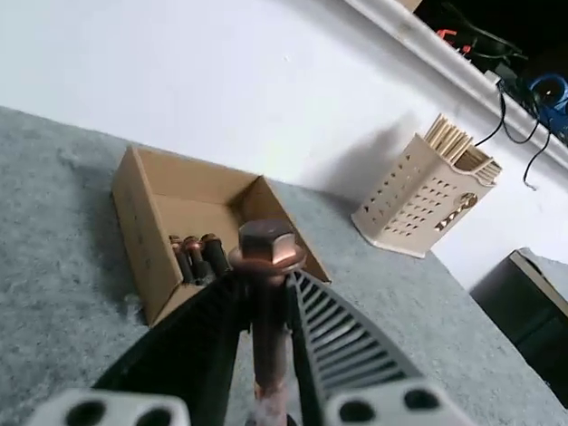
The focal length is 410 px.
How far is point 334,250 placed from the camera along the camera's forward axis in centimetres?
50.9

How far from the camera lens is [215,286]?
11.9cm

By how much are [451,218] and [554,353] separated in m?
0.755

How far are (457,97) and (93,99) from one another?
504 mm

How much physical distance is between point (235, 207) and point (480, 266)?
77.6 cm

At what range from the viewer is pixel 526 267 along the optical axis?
1.059 metres

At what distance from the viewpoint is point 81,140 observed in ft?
1.316

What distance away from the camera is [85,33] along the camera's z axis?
0.371 m

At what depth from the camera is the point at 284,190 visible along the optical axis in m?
0.563

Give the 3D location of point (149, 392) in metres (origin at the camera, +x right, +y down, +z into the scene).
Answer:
(-0.026, 0.035, 0.080)

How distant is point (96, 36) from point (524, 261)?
3.572ft

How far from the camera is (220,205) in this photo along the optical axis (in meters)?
0.445

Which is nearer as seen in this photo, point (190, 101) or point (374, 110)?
point (190, 101)

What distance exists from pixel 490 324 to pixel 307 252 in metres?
0.368

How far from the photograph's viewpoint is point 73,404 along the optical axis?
0.238ft

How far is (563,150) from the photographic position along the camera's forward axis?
78.3 cm

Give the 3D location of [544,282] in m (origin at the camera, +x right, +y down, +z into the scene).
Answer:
(0.654, 0.174, 1.029)

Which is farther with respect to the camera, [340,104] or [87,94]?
[340,104]

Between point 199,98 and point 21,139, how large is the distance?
180mm

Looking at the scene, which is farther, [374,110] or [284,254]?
[374,110]

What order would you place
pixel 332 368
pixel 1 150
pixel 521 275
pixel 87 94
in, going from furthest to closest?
pixel 521 275, pixel 87 94, pixel 1 150, pixel 332 368

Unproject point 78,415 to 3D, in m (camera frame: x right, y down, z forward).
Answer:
(-0.036, 0.036, 0.072)

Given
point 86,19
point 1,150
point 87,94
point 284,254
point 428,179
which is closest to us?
point 284,254
